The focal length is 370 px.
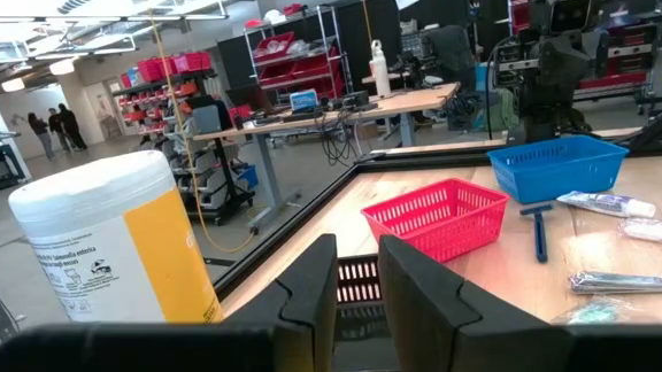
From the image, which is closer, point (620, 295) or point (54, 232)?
point (54, 232)

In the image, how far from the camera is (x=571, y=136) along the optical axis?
0.629 meters

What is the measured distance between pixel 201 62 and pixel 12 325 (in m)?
2.082

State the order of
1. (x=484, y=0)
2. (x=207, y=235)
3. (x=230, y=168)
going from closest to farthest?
(x=207, y=235)
(x=230, y=168)
(x=484, y=0)

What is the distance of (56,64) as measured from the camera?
14.159 ft

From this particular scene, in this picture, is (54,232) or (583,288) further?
(583,288)

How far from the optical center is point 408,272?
0.079 metres

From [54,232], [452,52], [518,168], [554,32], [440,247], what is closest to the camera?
[54,232]

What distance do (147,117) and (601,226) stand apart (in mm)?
3317

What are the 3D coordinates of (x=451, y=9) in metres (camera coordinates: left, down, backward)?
(-1.215, -1.788, -3.786)

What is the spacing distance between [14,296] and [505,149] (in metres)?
3.160

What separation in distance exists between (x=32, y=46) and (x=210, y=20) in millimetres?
2081

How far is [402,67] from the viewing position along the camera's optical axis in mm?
2762

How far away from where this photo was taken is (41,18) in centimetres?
414.3

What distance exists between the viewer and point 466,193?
1.662ft

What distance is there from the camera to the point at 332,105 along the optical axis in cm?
236.5

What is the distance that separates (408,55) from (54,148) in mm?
4071

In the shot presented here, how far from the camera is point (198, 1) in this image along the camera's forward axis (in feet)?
14.748

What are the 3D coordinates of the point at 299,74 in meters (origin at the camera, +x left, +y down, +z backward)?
(0.385, -1.353, -4.501)

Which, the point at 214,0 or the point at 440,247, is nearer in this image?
the point at 440,247

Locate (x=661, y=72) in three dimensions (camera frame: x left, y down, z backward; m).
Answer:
(-2.832, -0.971, -3.217)

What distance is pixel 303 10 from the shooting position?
4300mm

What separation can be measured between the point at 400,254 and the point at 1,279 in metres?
3.743
